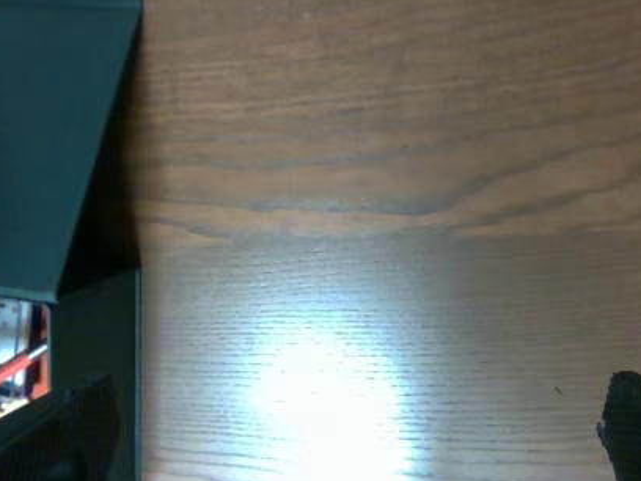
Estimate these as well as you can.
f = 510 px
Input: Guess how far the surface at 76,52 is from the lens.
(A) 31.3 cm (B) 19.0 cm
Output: (A)
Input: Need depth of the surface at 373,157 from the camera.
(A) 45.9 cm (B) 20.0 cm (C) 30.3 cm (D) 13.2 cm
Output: (C)
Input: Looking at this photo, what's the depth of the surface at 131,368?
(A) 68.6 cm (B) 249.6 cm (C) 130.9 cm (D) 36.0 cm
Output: (D)
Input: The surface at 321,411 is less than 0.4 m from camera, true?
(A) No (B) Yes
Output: (B)
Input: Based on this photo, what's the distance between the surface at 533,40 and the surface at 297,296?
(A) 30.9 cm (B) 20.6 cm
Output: (B)
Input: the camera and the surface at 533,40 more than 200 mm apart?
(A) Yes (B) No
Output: (A)
